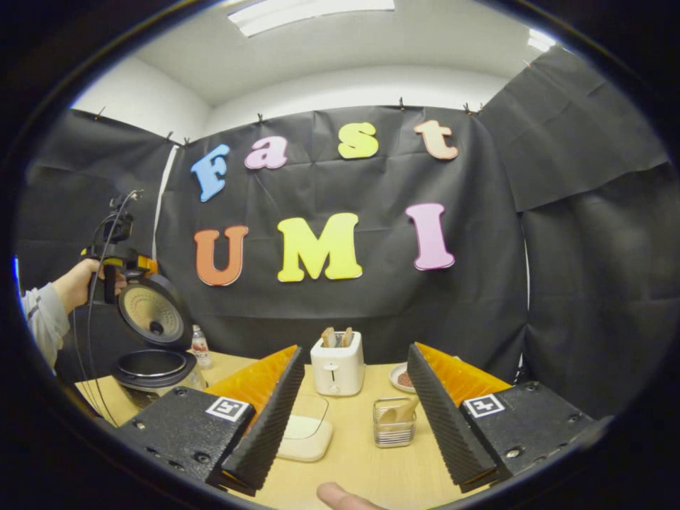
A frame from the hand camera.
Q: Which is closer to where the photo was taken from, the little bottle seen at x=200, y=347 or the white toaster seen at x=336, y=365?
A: The white toaster
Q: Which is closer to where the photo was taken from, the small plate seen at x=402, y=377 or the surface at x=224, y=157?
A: The small plate seen at x=402, y=377
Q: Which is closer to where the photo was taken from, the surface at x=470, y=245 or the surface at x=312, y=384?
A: The surface at x=312, y=384
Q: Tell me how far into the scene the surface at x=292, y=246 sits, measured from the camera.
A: 94.5 cm
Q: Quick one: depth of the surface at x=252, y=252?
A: 94.5 cm
